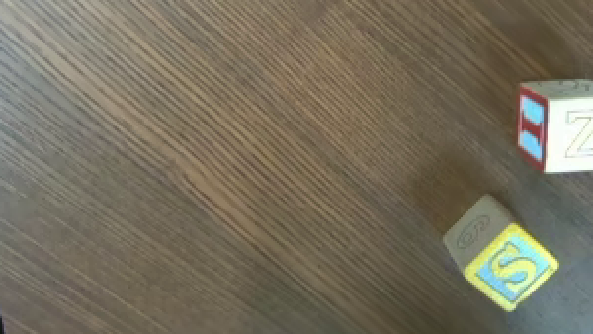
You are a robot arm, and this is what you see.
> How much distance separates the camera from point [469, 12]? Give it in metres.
0.253 metres
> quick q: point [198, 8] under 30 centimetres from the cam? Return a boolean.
true
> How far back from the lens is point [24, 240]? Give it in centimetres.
27.6 centimetres
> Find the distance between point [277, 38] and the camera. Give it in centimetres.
25.3 centimetres
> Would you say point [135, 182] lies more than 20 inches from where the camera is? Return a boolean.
false
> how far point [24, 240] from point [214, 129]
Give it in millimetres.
93 millimetres
